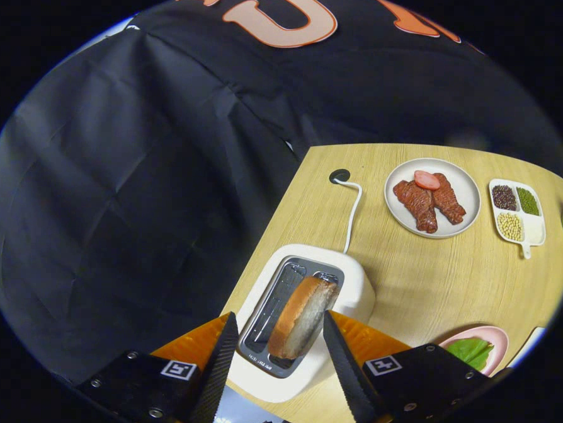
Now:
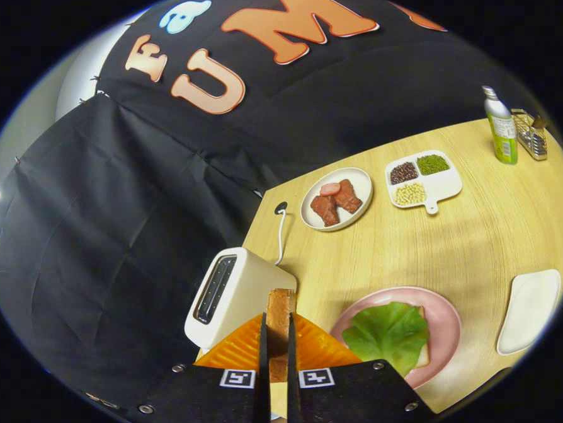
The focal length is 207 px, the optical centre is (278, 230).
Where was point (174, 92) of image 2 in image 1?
[227, 17]
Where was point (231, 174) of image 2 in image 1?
[264, 117]
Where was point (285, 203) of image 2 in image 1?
[346, 173]
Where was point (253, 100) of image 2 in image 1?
[338, 44]
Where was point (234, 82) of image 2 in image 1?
[323, 18]
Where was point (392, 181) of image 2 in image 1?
[495, 202]
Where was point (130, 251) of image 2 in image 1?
[115, 197]
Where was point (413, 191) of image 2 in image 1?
[514, 224]
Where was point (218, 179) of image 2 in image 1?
[247, 120]
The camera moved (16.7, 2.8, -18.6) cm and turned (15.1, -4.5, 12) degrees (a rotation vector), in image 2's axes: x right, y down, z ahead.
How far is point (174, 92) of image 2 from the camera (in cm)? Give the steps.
Match in image 1: (227, 17)
Lens distortion: too large to triangulate
Depth by eye ~ 62.7 cm
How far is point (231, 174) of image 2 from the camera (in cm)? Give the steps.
Match in image 1: (264, 117)
Lens distortion: too large to triangulate
Depth by eye ~ 106.8 cm
